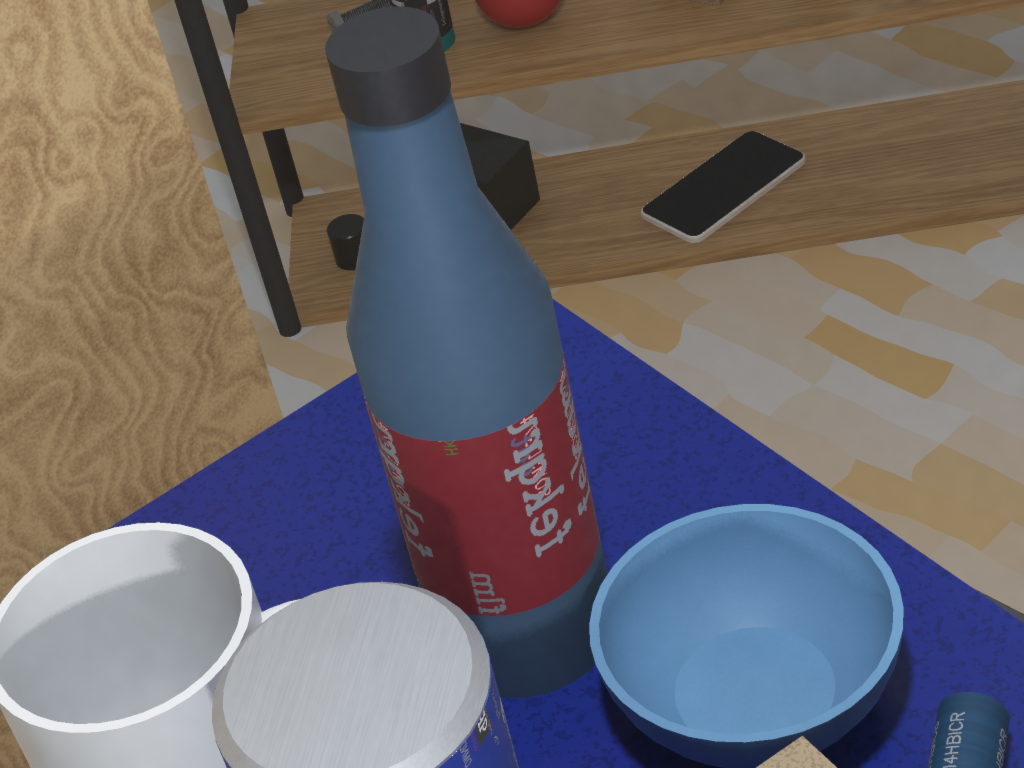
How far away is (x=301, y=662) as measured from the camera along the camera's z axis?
556 millimetres

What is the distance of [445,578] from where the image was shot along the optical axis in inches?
25.47

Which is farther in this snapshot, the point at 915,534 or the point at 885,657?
the point at 915,534

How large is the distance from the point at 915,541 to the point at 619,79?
72.8 centimetres

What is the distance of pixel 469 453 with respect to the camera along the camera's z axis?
1.985ft

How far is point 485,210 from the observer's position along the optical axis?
0.58 m

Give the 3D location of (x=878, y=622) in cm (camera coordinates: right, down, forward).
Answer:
(11.2, 7.3, 64.8)

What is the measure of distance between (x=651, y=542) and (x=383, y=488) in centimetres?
13.0

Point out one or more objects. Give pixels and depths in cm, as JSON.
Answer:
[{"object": "bowl", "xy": [747, 632], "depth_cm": 67.7}, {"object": "bottle", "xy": [463, 367], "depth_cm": 58.5}]

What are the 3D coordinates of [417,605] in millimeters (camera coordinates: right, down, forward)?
(-25, 59, 564)

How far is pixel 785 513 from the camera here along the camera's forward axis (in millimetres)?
666

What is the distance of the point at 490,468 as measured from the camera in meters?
0.61

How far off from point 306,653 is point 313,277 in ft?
4.86

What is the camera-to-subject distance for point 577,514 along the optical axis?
2.113 feet

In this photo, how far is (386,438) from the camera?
617mm

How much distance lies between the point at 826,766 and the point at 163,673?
0.769 ft

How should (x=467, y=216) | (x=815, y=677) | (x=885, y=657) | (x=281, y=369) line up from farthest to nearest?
1. (x=281, y=369)
2. (x=815, y=677)
3. (x=885, y=657)
4. (x=467, y=216)

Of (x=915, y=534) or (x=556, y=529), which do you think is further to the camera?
(x=915, y=534)
